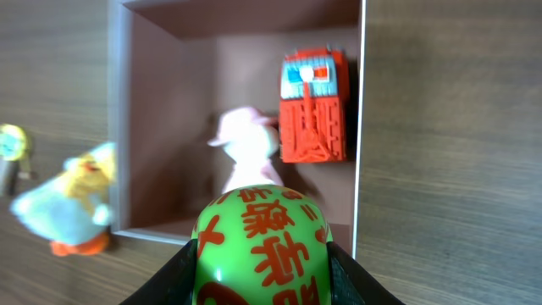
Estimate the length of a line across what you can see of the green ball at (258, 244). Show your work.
Actual size ~ 3.9 cm
Edge pixels: (198, 244), (325, 244)
Size in pixels = 325 - 198 = 127 px
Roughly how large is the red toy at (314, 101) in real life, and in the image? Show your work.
Actual size ~ 8.4 cm
Edge pixels: (314, 49), (314, 162)
Size in pixels = 162 - 49 = 113 px
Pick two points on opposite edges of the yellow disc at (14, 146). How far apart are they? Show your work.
Actual size ~ 4.9 cm
Edge pixels: (14, 125), (14, 160)
Size in pixels = 160 - 125 = 35 px
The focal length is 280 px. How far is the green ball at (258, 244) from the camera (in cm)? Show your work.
Depth = focal length * actual size / size in pixels = 280 * 3.9 / 127 = 8.6 cm
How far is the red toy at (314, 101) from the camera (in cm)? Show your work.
Depth = focal length * actual size / size in pixels = 280 * 8.4 / 113 = 20.8 cm
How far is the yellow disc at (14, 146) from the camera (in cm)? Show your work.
Depth = focal length * actual size / size in pixels = 280 * 4.9 / 35 = 39.2 cm
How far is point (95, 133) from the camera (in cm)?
34.2
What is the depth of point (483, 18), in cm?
22.8
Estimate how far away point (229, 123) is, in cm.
24.2
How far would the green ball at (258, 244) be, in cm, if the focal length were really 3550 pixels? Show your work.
Depth = focal length * actual size / size in pixels = 3550 * 3.9 / 127 = 109.0 cm
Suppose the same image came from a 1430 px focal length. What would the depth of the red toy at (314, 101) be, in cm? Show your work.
Depth = focal length * actual size / size in pixels = 1430 * 8.4 / 113 = 106.3 cm
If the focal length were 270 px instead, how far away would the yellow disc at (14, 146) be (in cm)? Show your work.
Depth = focal length * actual size / size in pixels = 270 * 4.9 / 35 = 37.8 cm
